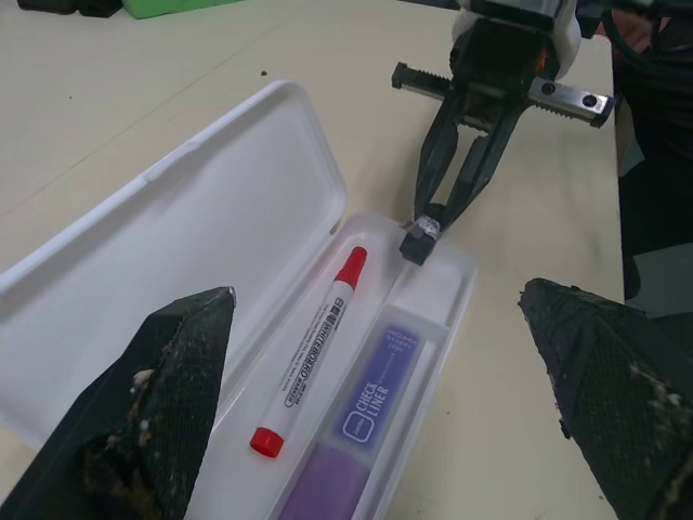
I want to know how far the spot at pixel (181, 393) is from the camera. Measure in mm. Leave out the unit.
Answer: 71
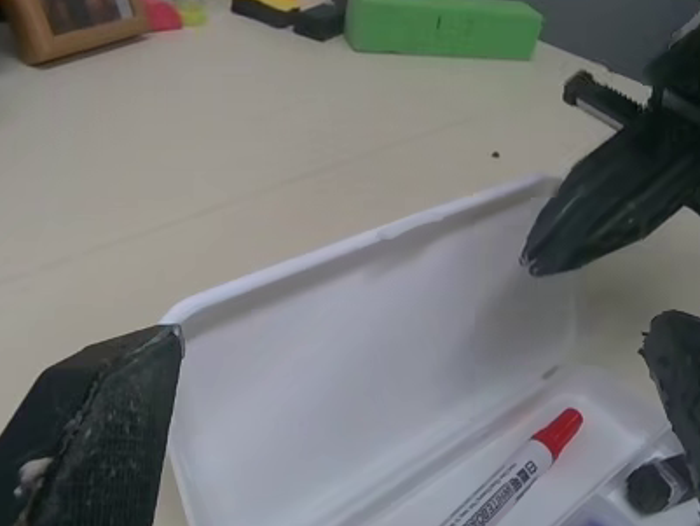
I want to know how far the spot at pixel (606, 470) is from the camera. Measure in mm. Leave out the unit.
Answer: 282
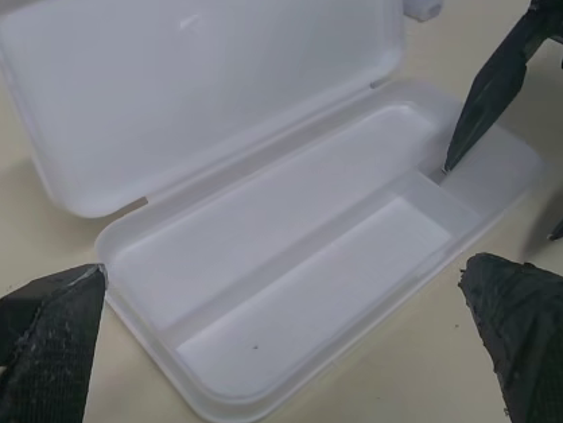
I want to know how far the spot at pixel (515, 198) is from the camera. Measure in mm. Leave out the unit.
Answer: 249
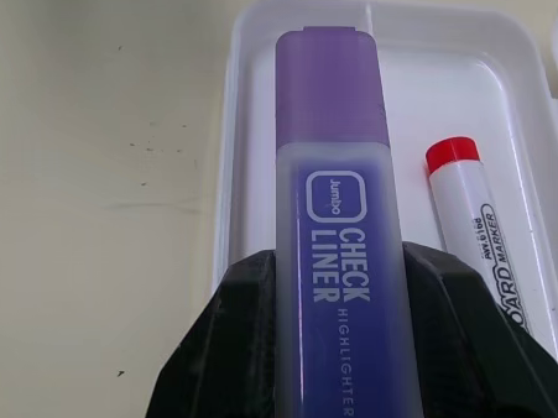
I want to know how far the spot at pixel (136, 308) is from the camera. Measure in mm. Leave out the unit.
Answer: 115
